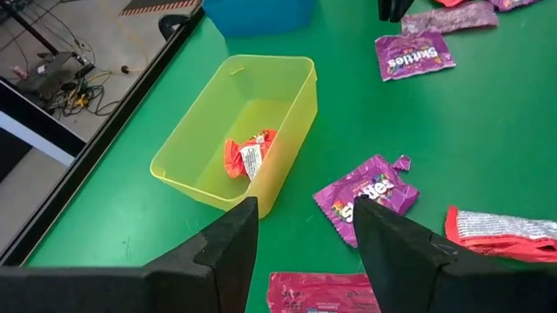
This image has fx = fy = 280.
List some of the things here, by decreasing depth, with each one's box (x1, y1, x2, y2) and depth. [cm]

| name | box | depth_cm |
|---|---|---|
| yellow plastic bin | [151, 55, 318, 218] | 39.3 |
| pink candy bag | [401, 1, 498, 35] | 36.4 |
| pink candy bag | [375, 31, 456, 81] | 36.0 |
| red candy bag | [224, 130, 277, 180] | 30.1 |
| pink candy bag | [313, 155, 419, 248] | 26.9 |
| red candy bag | [267, 272, 380, 313] | 24.2 |
| red candy bag | [445, 206, 557, 263] | 19.9 |

